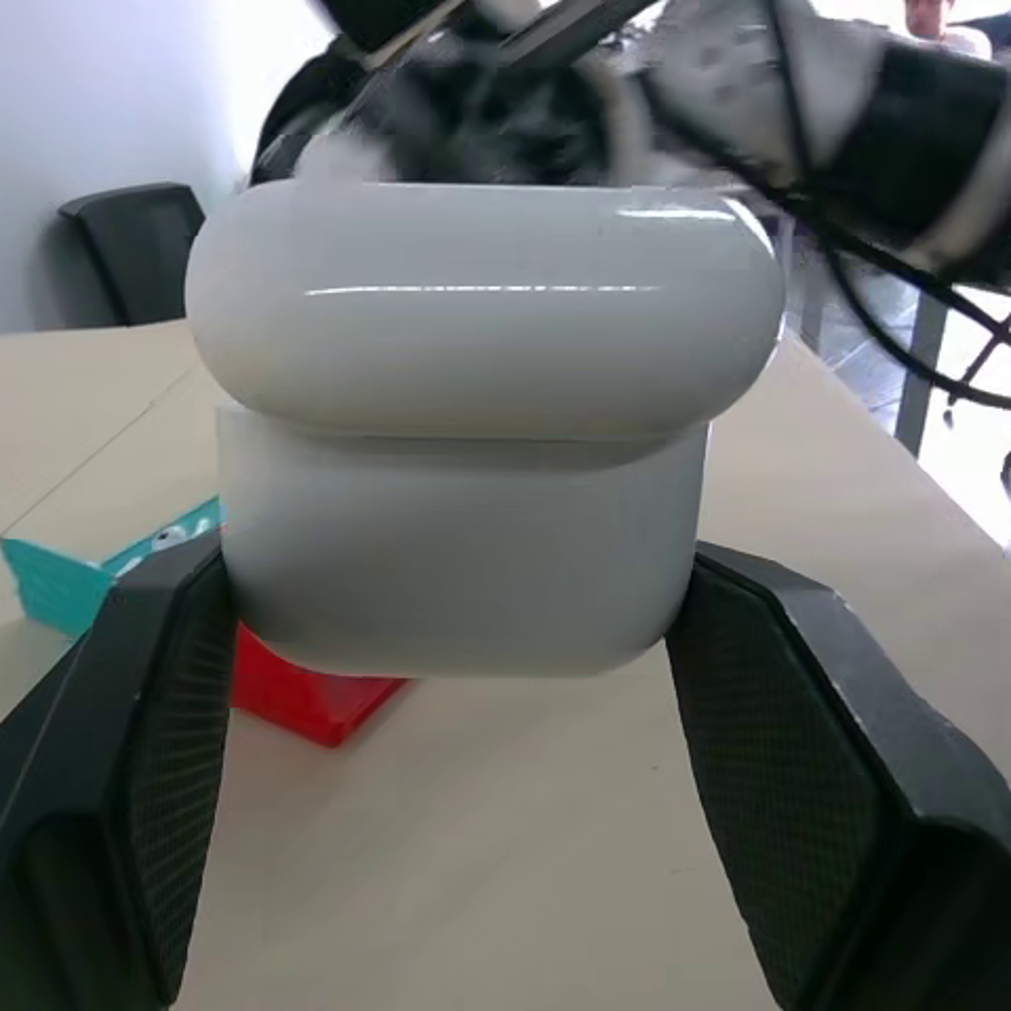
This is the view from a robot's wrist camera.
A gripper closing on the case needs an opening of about 0.048 m.
